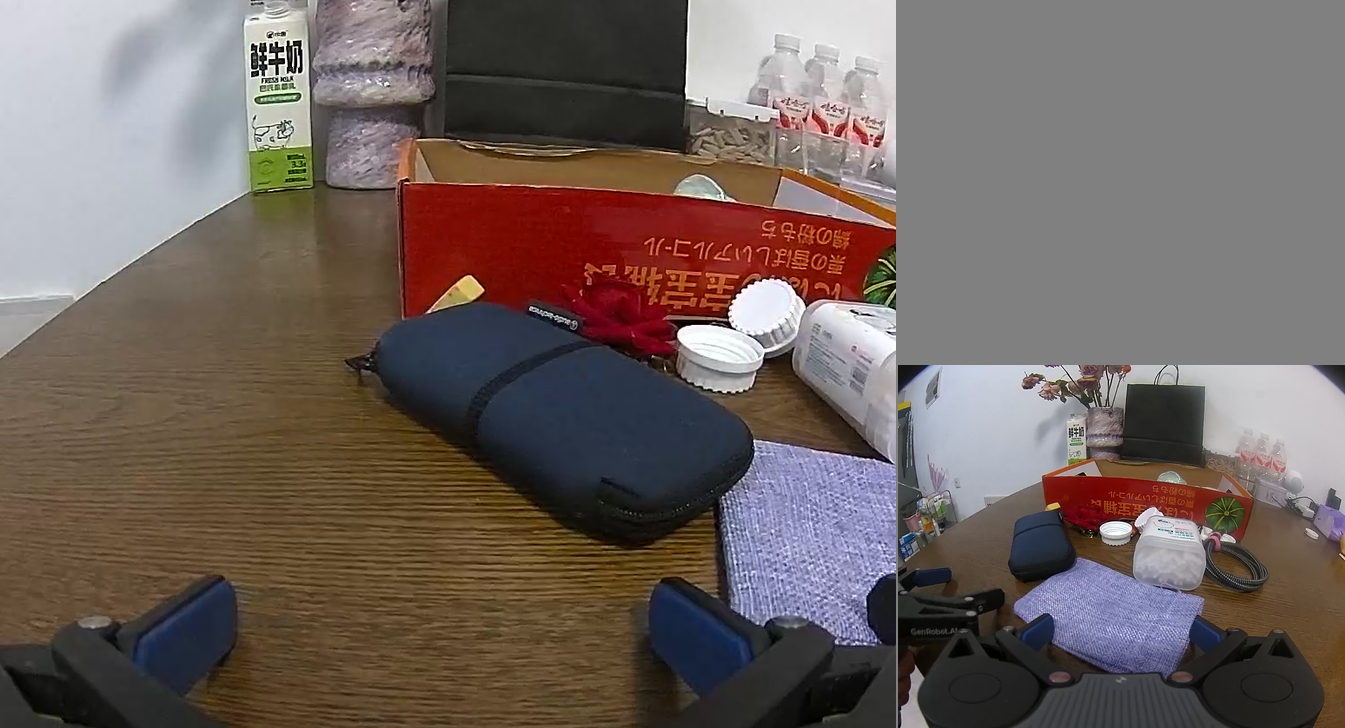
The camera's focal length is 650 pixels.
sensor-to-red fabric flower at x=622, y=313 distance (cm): 27.3
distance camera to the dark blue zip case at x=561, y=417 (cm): 19.3
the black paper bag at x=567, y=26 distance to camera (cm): 61.2
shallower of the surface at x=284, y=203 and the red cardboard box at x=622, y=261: red cardboard box at x=622, y=261
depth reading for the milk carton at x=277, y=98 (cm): 66.9
